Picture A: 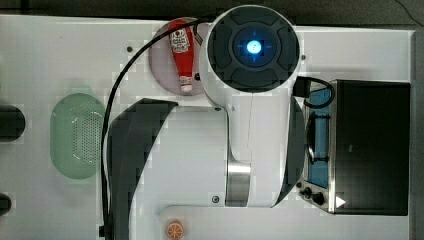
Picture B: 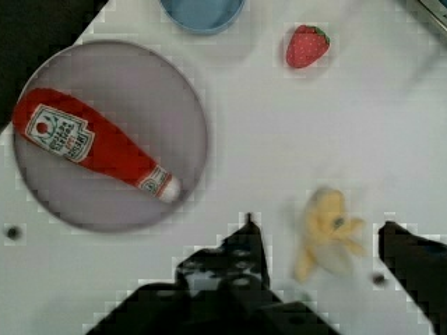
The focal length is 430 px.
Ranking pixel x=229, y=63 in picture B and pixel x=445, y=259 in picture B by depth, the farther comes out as pixel x=229, y=63 in picture B.
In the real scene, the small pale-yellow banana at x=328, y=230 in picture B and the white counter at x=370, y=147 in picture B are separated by 0.126 m, point to point.
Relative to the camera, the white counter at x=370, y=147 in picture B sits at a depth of 0.572 m.
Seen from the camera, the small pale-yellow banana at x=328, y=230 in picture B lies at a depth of 0.569 m.
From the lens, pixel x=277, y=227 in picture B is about 0.572 m away.
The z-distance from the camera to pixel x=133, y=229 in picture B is 0.575 m.
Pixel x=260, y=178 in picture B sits 0.575 m from the camera.
